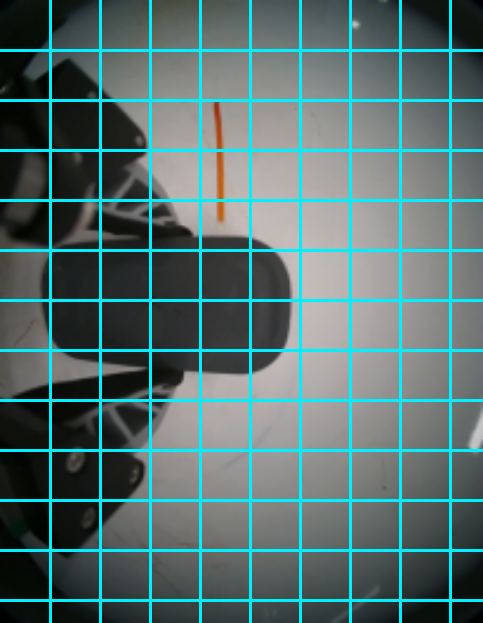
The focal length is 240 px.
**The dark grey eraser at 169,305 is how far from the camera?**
98 millimetres or so.

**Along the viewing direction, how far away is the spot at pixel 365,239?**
Roughly 103 millimetres.

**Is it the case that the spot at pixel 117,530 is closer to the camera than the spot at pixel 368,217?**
nope

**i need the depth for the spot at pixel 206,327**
97 millimetres or so.

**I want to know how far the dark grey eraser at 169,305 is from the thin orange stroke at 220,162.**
~72 millimetres

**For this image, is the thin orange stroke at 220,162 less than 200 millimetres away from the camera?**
yep

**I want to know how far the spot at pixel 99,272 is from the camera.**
That's 100 millimetres.

